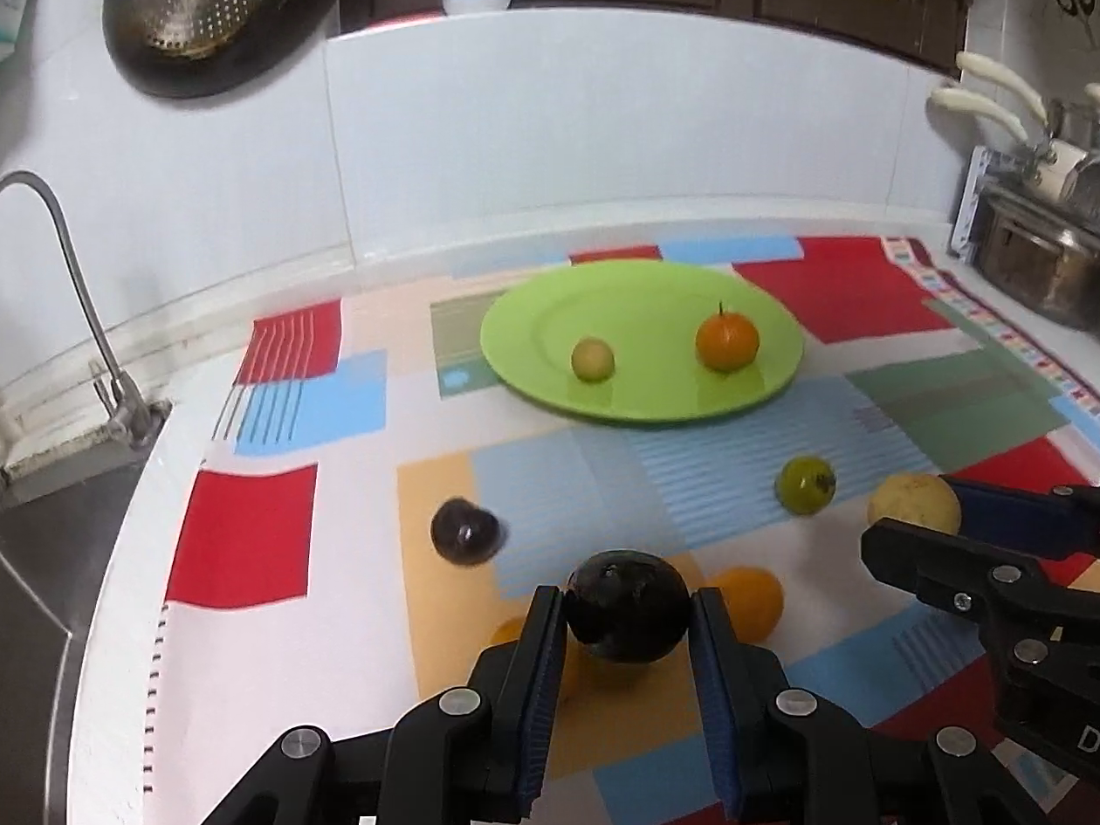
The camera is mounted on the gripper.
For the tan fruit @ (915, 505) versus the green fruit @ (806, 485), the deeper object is the green fruit.
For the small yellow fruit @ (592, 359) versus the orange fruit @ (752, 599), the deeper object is the small yellow fruit.
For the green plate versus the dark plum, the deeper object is the green plate.
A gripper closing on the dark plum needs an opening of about 2.7 cm.
